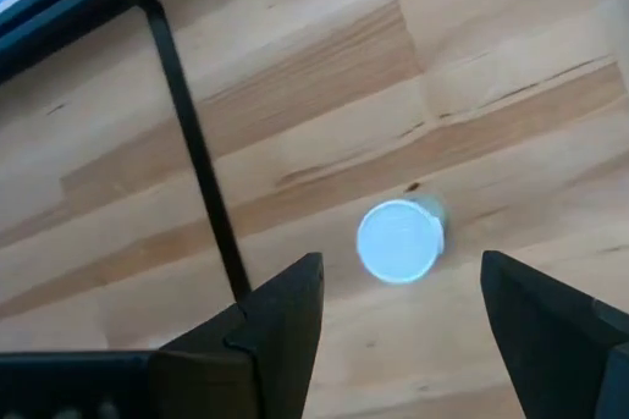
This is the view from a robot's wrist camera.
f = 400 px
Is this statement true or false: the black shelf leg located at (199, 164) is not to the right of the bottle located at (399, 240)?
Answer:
True.
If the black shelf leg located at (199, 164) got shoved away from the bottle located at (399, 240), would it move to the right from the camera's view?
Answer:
No.
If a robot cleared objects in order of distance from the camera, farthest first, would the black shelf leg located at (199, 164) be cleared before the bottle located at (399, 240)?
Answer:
Yes.
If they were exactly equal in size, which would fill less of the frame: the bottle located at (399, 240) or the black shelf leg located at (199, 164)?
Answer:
The black shelf leg.
